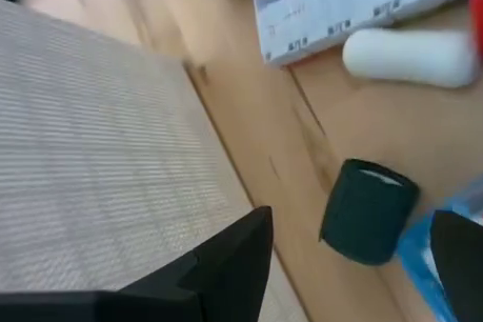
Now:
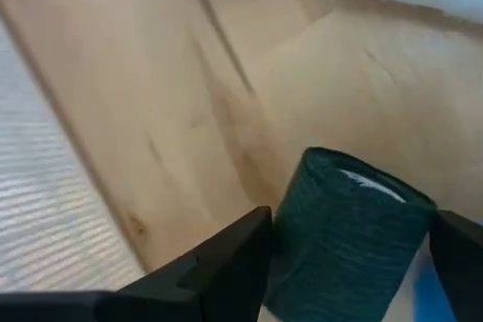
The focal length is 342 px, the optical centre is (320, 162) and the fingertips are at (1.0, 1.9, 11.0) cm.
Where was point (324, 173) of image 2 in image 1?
[354, 170]
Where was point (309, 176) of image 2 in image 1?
[345, 175]
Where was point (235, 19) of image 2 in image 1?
[314, 94]
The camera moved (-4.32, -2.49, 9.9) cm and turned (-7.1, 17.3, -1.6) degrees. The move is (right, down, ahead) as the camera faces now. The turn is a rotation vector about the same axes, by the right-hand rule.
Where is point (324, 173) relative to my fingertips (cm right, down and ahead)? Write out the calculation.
Match in image 1: (354, 170)
Lens distortion: small
Corrected for the turn = (354, 170) rotated by (7.1, -17.3, 1.6) degrees = (250, 126)
Parallax in x = 250 - 324 = -74 px
Pixels from centre = 250 - 320 = -70 px
Depth = (focal length * move right - pixels from centre * move ahead) / parallax = (342 * (-4.32) - (-70) * 9.9) / (-74) = (-1477.44 - (-693)) / (-74) = -784.44 / (-74) = 10.6 cm
Right of the camera = (x - centre x) * depth / focal length = (324 - 320) * 10.6 / 342 = 0.1 cm
Down from the camera = (y - centre y) * depth / focal length = (173 - 162) * 10.6 / 342 = 0.3 cm
From the fingertips = (right, down, depth) - fingertips = (0.1, 0.3, 10.6) - (1.0, 1.9, 11.0) = (-0.9, -1.6, -0.4) cm
Is that point where the fingertips would close? maybe
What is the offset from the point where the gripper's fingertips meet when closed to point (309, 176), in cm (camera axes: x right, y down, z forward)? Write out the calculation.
Match in image 1: (345, 175)
Lens distortion: small
Corrected for the turn = (345, 175) rotated by (7.1, -17.3, 1.6) degrees = (240, 131)
Parallax in x = 240 - 309 = -69 px
Pixels from centre = 240 - 320 = -80 px
Depth = (focal length * move right - pixels from centre * move ahead) / parallax = (342 * (-4.32) - (-80) * 9.9) / (-69) = (-1477.44 - (-792)) / (-69) = -685.44 / (-69) = 9.9 cm
Right of the camera = (x - centre x) * depth / focal length = (309 - 320) * 9.9 / 342 = -0.3 cm
Down from the camera = (y - centre y) * depth / focal length = (176 - 162) * 9.9 / 342 = 0.4 cm
From the fingertips = (right, down, depth) - fingertips = (-0.3, 0.4, 9.9) - (1.0, 1.9, 11.0) = (-1.3, -1.5, -1.1) cm
Is that point where the fingertips would close? maybe
